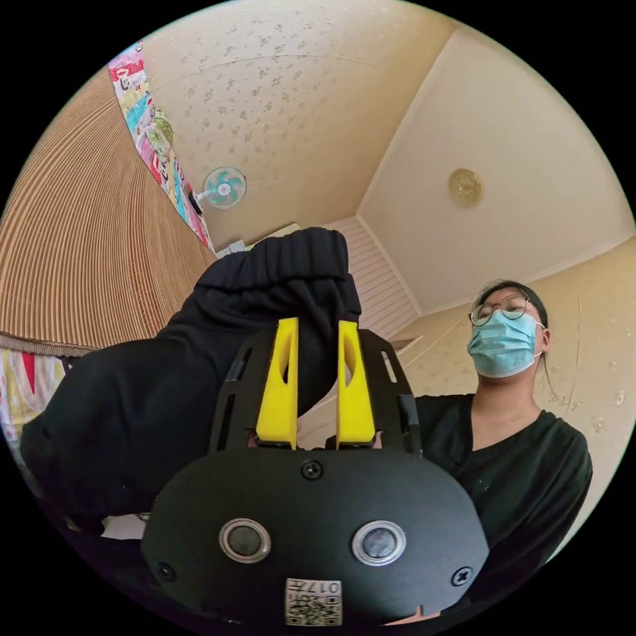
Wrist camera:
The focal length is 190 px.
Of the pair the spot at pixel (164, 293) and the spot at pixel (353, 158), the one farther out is the spot at pixel (353, 158).
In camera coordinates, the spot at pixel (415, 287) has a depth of 3.09 m.
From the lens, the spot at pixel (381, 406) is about 0.07 m away.
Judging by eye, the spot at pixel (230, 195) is 1.34 m from the camera.
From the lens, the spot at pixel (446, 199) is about 1.73 m away.
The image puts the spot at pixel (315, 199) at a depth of 2.46 m.
